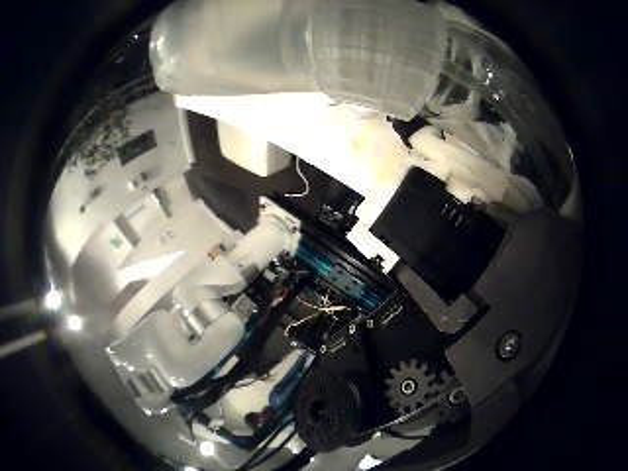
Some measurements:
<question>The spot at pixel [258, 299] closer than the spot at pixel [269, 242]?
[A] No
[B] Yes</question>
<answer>[A]</answer>
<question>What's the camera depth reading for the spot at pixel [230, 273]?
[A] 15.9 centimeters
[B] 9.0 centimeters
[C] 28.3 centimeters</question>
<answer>[C]</answer>
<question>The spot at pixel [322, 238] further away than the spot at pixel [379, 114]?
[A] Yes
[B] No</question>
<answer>[A]</answer>
